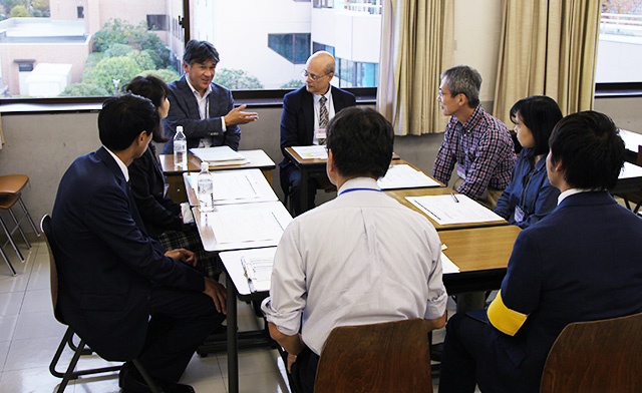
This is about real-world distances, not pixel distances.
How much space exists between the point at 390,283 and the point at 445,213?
1.33m

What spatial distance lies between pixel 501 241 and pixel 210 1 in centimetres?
311

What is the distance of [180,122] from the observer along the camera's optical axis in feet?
13.4

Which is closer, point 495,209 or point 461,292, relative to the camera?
point 461,292

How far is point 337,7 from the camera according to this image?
5.01 meters

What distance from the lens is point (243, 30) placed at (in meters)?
4.86

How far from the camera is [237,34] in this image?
485 cm

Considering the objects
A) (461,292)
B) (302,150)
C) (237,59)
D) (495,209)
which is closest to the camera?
(461,292)

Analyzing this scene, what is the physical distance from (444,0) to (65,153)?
3037mm

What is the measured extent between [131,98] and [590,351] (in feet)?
6.01

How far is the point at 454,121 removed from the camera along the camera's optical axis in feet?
12.5

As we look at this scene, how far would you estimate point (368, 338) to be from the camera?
1.62 m

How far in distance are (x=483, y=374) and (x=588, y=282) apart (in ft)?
1.78

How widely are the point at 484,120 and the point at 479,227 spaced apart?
1.06 m

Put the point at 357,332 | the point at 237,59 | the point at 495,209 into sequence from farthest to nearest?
the point at 237,59
the point at 495,209
the point at 357,332

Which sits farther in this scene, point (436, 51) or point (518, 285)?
point (436, 51)

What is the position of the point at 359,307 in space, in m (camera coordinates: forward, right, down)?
(1.65, 0.10, 0.29)

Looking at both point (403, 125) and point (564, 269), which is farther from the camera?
point (403, 125)

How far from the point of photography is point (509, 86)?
16.5ft

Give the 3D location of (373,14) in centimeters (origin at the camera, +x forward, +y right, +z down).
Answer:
(501, 42, -147)

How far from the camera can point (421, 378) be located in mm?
1746

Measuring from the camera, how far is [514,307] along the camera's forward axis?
1852mm

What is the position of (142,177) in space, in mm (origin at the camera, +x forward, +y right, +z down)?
(2977, -852, -89)
